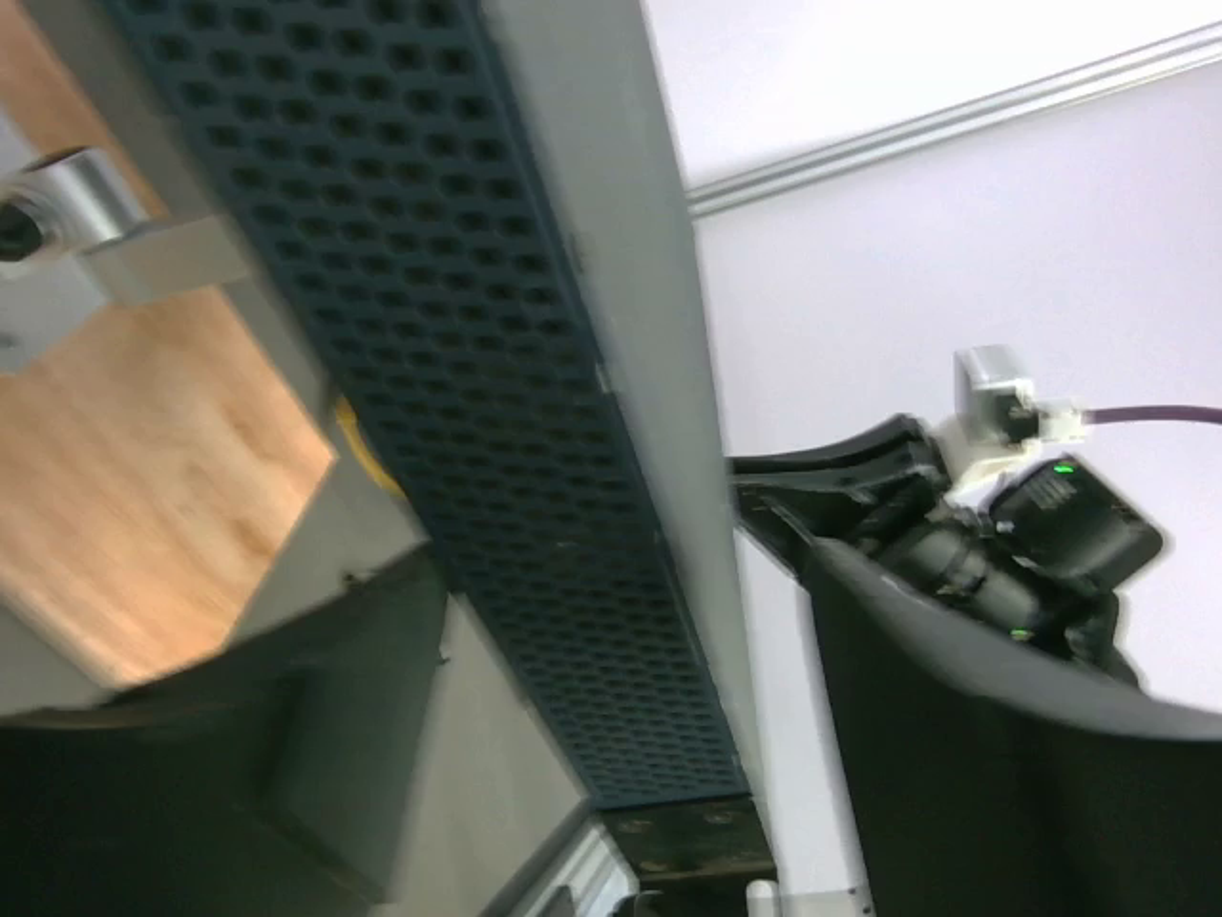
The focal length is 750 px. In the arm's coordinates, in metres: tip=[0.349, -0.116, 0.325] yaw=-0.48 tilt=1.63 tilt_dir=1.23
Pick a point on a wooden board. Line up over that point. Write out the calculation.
Wooden board: pixel (163, 459)
Spot straight below the gripper: (625, 555)
Gap right in the image ~ 0.043 m, after correcting for the viewing angle (in raw pixels, the point is left of the landing spot)
Gap up in the image ~ 0.197 m
Image right, in the arm's axes = (cos(yaw), sin(yaw)) = (cos(-0.48), sin(-0.48)) = (0.887, -0.462)
Image up, in the arm's axes = (-sin(yaw), cos(yaw)) = (0.462, 0.887)
Move = gap right * image right + gap up * image up = 0.043 * (0.887, -0.462) + 0.197 * (0.462, 0.887) = (0.129, 0.155) m
New position = tip + move = (0.349, -0.116) + (0.129, 0.155) = (0.478, 0.039) m
Length of the move = sqrt(0.129**2 + 0.155**2) = 0.202 m
Lined up before moving (within 0.02 m)? 0.202 >= 0.02, so no
